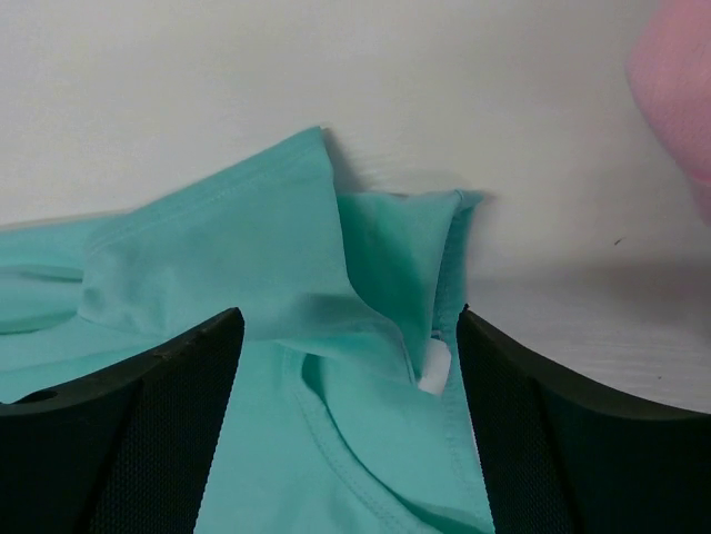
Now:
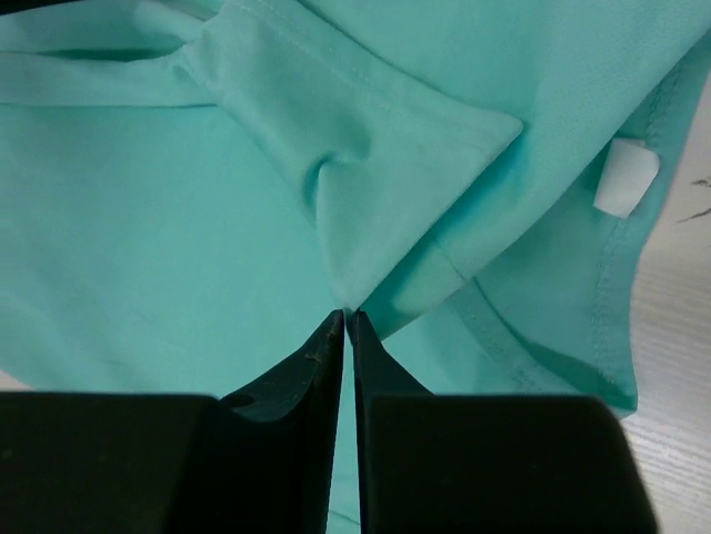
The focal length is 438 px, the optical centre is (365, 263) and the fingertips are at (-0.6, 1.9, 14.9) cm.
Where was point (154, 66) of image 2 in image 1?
[55, 331]
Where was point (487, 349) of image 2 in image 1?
[381, 518]
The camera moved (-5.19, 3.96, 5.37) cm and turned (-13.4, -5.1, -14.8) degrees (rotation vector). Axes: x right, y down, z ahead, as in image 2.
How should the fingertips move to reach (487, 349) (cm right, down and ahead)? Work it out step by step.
Match in image 1: (381, 518)
Lens distortion: small
Without the rotation = (381, 518) rotated by (13.4, 5.1, 14.8) degrees = (369, 397)
Shift in x = 369 − 487 = -118 px
Pixels from centre = 369 − 365 = 4 px
Depth = (focal length × move right − pixels from centre × move ahead) / shift = (438 × (-5.19) − 4 × 5.37) / (-118) = (-2273.22 − 21.48) / (-118) = -2294.7 / (-118) = 19.4 cm
Right of the camera = (x − centre x) × depth / focal length = (487 − 365) × 19.4 / 438 = 5.4 cm
Down from the camera = (y − centre y) × depth / focal length = (349 − 263) × 19.4 / 438 = 3.8 cm
From the fingertips = (right, down, depth) − fingertips = (5.4, 3.8, 19.4) − (-0.6, 1.9, 14.9) = (6.0, 1.9, 4.5) cm
Between the fingers? no
